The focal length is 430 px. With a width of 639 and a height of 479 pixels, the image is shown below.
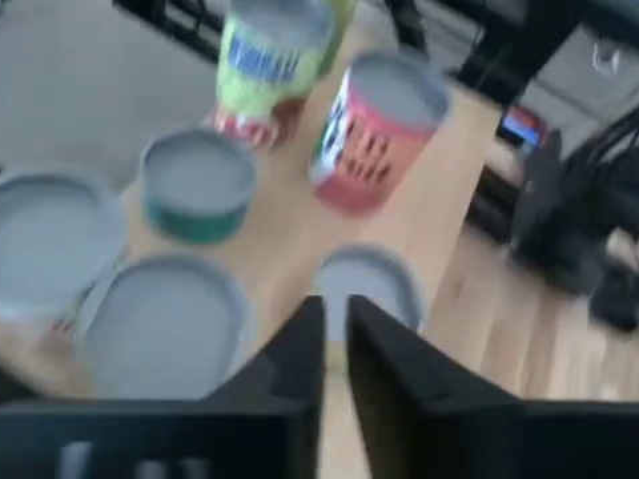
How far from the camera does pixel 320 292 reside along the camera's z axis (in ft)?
0.81

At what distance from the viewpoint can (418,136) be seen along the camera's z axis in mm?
238

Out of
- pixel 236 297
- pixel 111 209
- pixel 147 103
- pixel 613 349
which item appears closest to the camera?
pixel 111 209

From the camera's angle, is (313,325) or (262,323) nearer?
(313,325)

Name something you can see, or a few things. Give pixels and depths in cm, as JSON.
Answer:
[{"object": "red-labelled can", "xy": [376, 127], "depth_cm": 23.7}]

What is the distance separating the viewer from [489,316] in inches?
17.95

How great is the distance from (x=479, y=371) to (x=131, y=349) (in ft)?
1.11

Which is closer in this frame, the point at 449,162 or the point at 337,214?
the point at 337,214

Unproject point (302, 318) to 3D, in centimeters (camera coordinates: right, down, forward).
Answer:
(-0.4, 1.6, 8.8)

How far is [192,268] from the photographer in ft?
0.70

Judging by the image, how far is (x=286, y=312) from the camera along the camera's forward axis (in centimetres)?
23.8

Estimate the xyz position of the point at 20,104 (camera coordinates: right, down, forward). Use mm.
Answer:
(-943, -427, 1284)

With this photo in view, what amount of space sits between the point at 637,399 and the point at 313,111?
438 millimetres

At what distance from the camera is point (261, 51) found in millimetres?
242

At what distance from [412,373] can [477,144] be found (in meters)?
0.33

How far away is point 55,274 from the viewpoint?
0.17 metres

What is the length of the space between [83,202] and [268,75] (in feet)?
0.42

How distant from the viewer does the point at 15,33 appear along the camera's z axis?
1432mm
